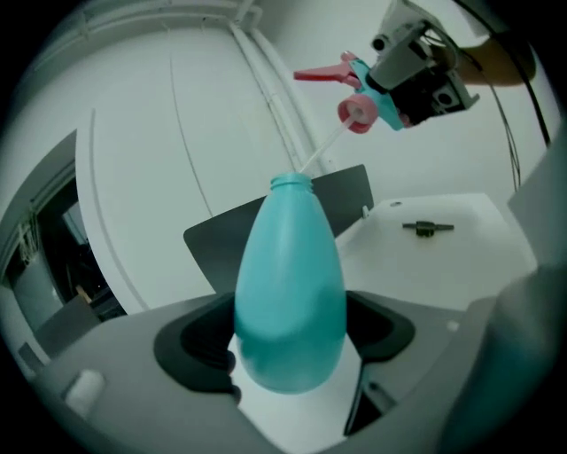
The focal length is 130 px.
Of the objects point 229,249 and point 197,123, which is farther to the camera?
point 197,123

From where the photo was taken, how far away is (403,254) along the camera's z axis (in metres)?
0.282

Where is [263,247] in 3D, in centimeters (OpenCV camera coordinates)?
(-1.3, 1.3, 7.7)

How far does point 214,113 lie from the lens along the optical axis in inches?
19.75

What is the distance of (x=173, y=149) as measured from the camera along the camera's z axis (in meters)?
0.423

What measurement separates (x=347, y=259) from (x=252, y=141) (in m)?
0.684

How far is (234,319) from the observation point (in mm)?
80

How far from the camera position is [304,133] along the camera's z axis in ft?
2.537

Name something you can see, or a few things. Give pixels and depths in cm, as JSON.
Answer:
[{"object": "bottle", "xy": [290, 292], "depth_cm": 6.6}]

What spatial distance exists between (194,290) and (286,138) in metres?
0.878

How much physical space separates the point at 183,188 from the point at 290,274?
60.0cm

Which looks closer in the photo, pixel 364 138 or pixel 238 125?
pixel 238 125

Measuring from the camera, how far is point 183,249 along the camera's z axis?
46.1cm

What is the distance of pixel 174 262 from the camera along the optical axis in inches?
17.29

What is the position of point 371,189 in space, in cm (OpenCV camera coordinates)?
(54.5, -23.1, 75.1)

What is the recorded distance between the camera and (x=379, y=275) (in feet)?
0.865

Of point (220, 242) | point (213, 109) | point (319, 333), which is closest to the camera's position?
point (319, 333)

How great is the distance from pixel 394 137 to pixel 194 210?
3.424 feet
